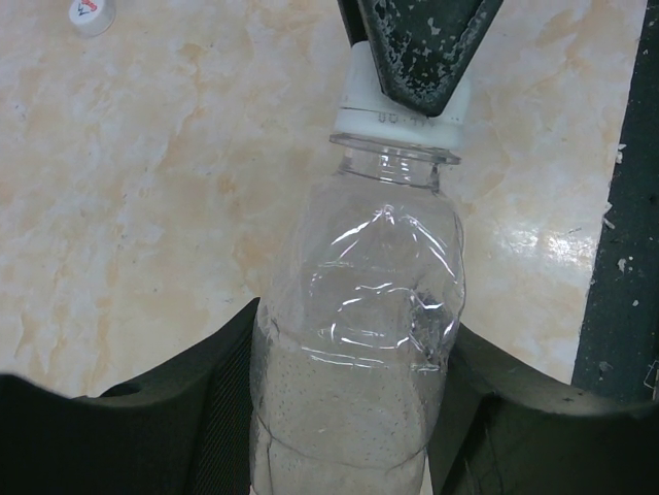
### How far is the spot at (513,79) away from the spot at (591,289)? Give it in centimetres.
Between the spot at (513,79) and the spot at (591,289), the distance is 12.2 centimetres.

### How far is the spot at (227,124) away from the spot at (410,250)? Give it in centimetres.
Between the spot at (227,124) and the spot at (410,250), the distance is 22.7 centimetres.

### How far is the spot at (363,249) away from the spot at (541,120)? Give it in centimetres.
Between the spot at (363,249) and the spot at (541,120), the distance is 19.0 centimetres.

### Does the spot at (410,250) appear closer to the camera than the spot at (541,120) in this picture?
Yep

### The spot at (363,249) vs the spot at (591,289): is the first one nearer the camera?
Yep

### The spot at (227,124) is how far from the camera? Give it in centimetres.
Judging by eye, the spot at (227,124) is 28.9 centimetres from the camera.

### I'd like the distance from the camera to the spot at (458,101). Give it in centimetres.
In this image, the depth of the spot at (458,101) is roughly 9.6 centimetres.

